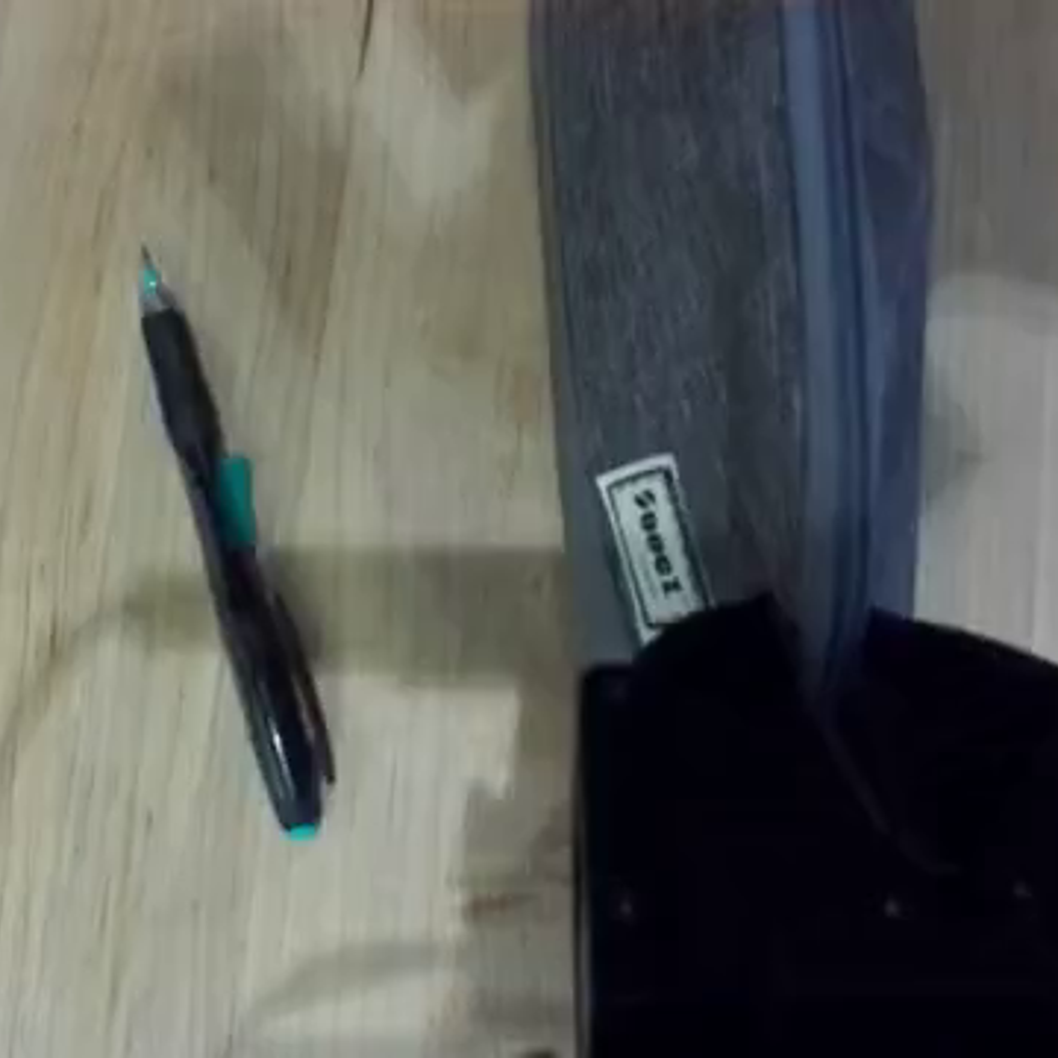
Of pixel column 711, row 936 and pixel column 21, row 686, pixel column 21, row 686 is lower.
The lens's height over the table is 10.3 in.
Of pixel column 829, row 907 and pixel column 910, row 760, pixel column 910, row 760 is lower.
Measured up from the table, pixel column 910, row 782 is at 5.7 in.
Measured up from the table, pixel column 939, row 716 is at 5.2 in.
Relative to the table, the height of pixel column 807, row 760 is 5.8 in.
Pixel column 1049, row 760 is 5.8 in above the table.
